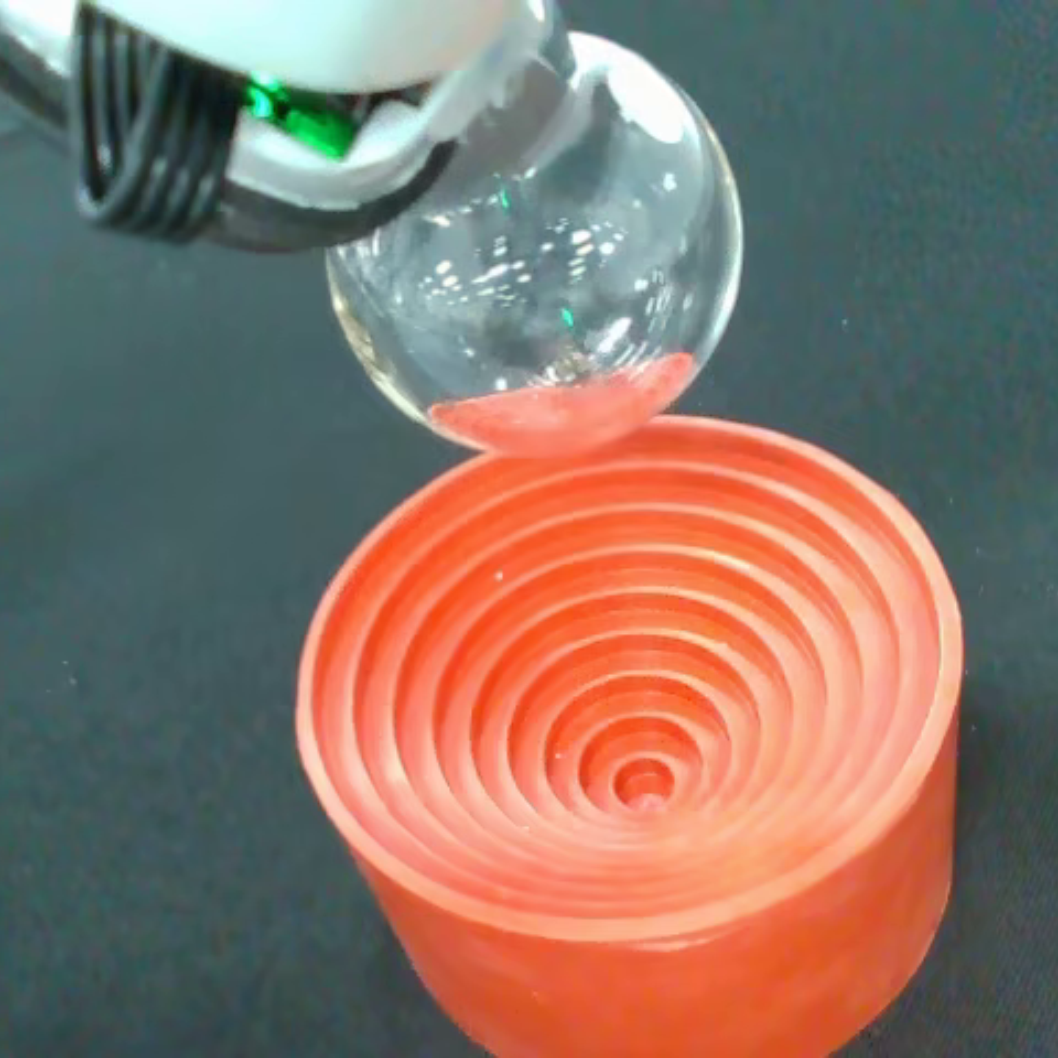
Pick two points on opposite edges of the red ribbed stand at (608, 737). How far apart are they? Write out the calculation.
Actual size: about 9.3 cm
Opposite edges: (298, 737), (957, 737)
Size in pixels = 957 - 298 = 659 px
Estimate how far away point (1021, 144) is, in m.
0.349
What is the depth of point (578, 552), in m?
0.231
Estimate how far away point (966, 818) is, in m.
0.224
